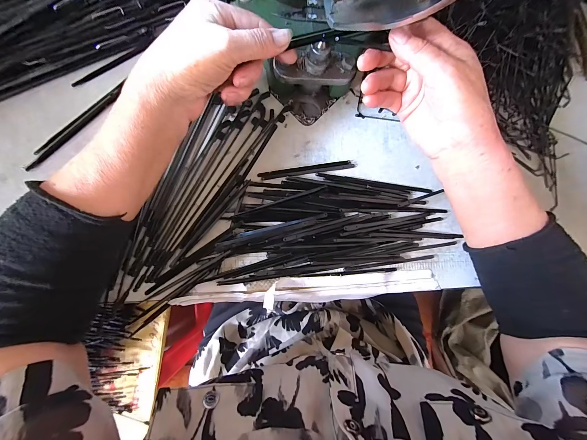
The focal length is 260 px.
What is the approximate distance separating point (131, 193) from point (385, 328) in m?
0.366

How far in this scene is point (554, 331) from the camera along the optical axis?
0.232 meters

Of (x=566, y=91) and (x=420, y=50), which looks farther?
(x=566, y=91)

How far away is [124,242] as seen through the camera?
238 mm

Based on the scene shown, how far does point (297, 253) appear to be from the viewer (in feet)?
0.839

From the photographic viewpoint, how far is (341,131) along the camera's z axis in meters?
0.279

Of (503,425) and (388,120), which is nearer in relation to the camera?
(503,425)

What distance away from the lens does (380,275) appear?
0.264 m

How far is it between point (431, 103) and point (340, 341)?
0.864 feet

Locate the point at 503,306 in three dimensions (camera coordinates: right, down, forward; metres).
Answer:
(0.212, 0.088, 0.259)

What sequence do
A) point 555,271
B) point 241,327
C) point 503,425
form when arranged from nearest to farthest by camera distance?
point 503,425 → point 555,271 → point 241,327

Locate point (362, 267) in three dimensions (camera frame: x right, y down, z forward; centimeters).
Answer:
(7.1, 4.9, 26.4)

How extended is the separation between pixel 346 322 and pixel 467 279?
157 millimetres

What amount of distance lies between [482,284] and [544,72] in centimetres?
25.4

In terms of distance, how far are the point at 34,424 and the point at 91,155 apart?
15.9cm

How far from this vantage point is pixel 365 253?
0.266 metres

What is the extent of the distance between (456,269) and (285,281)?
0.188 meters

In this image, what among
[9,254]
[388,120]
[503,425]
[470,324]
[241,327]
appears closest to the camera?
[9,254]

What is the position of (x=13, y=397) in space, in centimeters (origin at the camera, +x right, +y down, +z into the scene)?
(-15.4, 9.8, 14.1)

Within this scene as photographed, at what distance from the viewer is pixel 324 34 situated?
0.211 metres

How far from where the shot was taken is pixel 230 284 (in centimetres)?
24.8

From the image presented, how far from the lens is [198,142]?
10.25 inches

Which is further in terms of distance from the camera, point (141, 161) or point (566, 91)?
point (566, 91)
